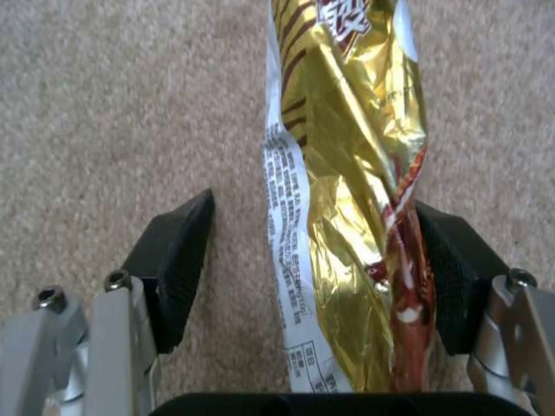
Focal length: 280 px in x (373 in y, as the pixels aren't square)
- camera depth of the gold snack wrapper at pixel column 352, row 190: 9.7 cm
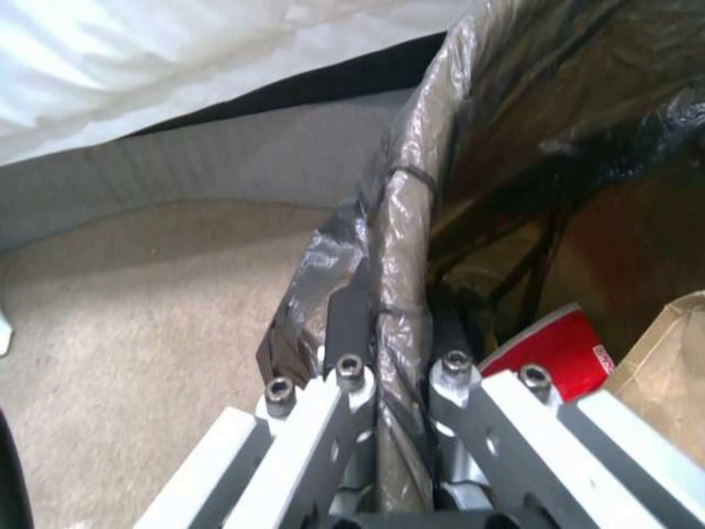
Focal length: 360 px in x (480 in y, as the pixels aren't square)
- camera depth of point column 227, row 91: 46.1 cm
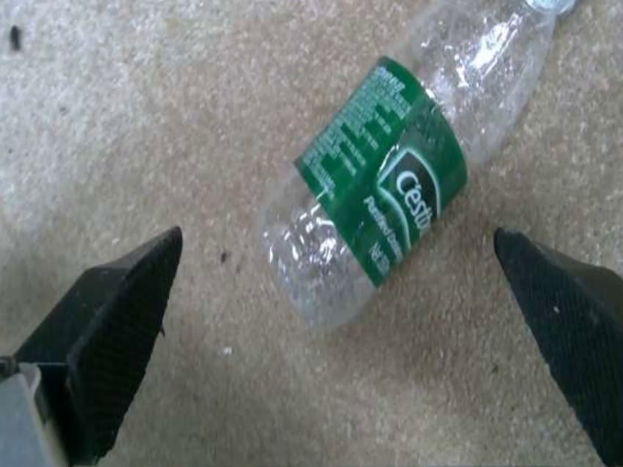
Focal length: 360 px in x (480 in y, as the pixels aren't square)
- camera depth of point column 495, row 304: 19.4 cm
